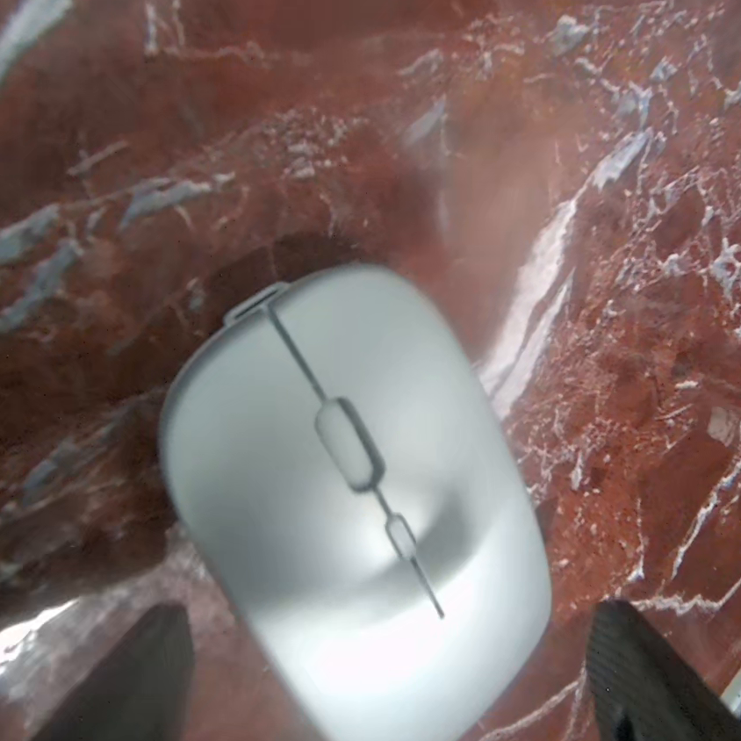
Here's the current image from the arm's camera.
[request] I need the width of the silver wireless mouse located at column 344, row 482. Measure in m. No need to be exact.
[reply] 0.05
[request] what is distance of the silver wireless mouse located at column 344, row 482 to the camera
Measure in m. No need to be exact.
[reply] 0.10
